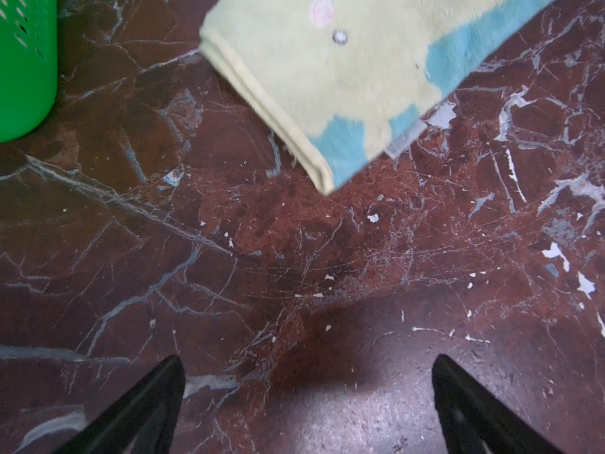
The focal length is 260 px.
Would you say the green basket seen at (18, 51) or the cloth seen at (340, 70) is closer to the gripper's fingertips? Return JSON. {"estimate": "cloth"}
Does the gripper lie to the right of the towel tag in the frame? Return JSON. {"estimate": false}
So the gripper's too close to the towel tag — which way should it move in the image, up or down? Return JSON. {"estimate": "down"}
